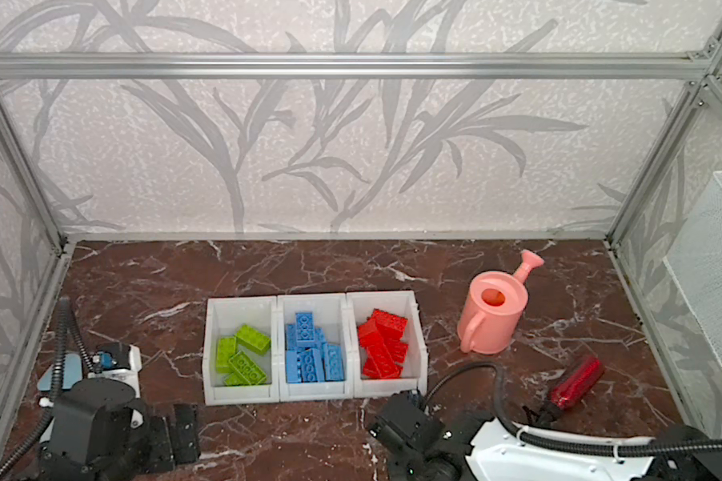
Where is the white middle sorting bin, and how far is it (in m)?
(326, 310), 1.063 m
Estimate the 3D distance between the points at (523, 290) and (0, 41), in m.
0.943
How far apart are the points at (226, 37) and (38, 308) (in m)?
0.649
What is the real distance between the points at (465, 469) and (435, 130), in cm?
67.7
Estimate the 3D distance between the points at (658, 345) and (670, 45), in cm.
53.2
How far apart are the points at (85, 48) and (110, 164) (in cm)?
23.4
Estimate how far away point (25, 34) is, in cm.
93.6
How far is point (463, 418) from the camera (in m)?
0.663
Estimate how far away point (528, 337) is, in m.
1.072
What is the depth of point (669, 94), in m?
1.026
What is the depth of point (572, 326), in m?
1.090
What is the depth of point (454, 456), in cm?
61.9
